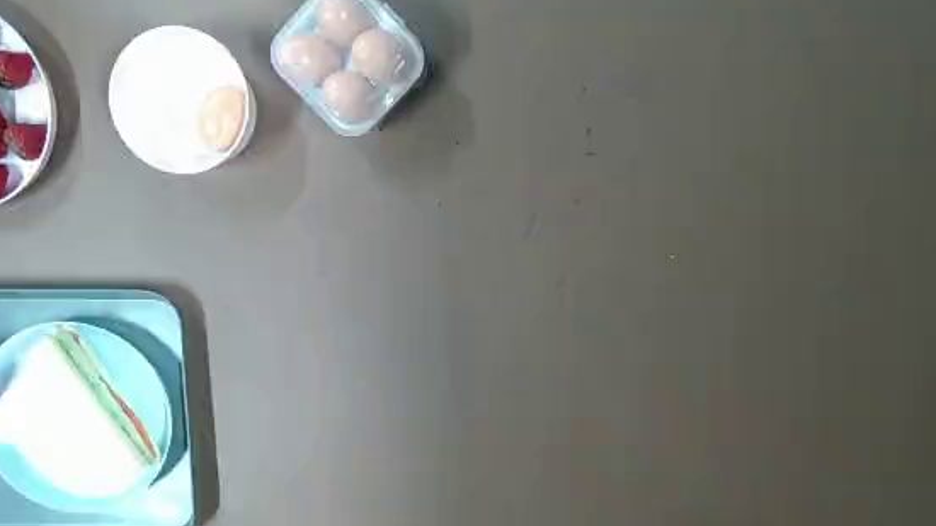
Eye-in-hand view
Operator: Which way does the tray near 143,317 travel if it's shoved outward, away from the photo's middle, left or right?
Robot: Left.
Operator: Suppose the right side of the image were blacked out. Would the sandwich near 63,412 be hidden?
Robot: No.
